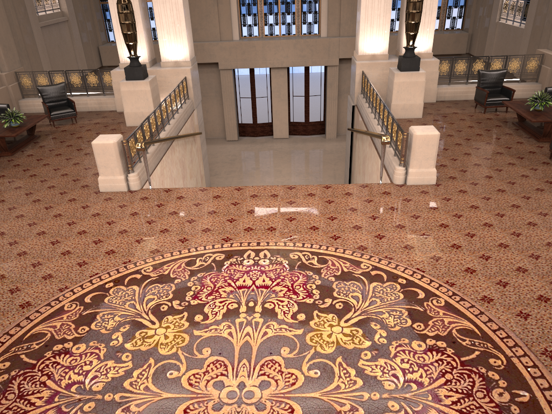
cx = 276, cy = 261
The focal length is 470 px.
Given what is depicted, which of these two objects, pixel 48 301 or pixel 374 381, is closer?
pixel 374 381

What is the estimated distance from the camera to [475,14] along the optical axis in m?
16.7

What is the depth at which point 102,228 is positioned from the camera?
21.4ft

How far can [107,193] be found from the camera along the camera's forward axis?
298 inches

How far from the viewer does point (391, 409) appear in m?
3.74

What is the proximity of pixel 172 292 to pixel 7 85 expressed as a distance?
9.74m

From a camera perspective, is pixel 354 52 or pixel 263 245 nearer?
pixel 263 245

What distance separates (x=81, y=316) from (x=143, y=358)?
3.37 ft

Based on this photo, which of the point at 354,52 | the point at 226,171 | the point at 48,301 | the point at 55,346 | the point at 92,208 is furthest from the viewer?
the point at 226,171

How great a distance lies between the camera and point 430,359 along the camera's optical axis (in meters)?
4.18

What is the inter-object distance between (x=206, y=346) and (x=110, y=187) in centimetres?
422

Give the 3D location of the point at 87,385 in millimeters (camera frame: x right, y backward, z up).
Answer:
(-1614, -4068, -1064)

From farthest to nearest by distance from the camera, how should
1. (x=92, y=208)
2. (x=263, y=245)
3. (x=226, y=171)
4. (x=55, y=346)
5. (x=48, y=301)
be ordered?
(x=226, y=171) → (x=92, y=208) → (x=263, y=245) → (x=48, y=301) → (x=55, y=346)

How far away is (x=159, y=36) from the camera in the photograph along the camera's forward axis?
1126 centimetres

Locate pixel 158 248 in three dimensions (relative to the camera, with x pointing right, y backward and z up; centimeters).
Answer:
(-149, -600, 16)

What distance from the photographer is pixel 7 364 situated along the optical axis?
14.2 feet

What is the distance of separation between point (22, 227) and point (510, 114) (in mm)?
9953

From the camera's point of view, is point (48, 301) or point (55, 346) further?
point (48, 301)

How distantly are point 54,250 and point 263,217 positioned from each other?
109 inches

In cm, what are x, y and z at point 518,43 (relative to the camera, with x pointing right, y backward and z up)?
(701, -1372, 629)

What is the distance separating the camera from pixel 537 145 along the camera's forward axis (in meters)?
8.74

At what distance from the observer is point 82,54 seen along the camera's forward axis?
16342 millimetres

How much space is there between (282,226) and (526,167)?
14.5ft
